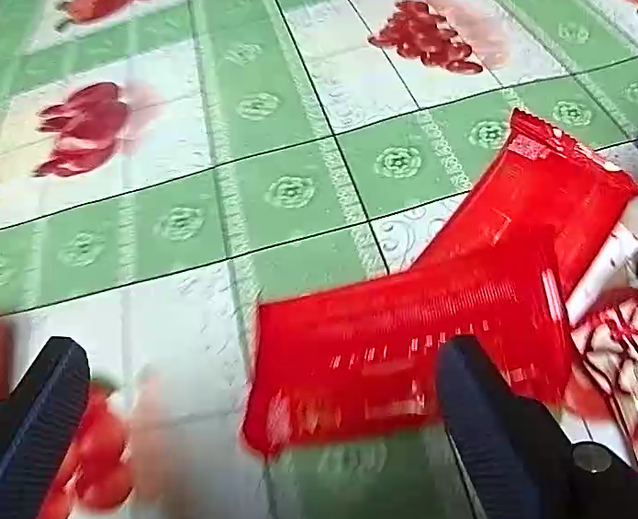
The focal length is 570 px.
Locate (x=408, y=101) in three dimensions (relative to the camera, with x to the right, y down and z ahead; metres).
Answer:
(0.048, -0.081, 0.284)

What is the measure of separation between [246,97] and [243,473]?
0.20 meters

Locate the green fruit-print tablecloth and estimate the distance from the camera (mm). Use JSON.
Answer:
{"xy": [195, 105], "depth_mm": 306}

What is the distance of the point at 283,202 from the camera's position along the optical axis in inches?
9.95

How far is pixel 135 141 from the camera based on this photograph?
0.966 feet

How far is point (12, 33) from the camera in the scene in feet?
1.37

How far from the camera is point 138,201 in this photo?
0.27 m

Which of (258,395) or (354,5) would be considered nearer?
(258,395)

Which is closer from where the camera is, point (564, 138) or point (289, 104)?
point (564, 138)

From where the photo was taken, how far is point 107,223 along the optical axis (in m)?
0.26

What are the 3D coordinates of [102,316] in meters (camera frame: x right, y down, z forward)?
(-0.091, 0.026, 0.227)

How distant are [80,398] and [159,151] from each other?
202 millimetres

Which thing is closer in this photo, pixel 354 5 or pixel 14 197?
pixel 14 197

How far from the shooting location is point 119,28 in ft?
1.25

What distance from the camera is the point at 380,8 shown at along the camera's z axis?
346mm

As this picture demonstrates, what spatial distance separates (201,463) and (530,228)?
141 millimetres

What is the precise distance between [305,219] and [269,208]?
0.059 feet

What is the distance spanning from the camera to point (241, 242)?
0.795 ft
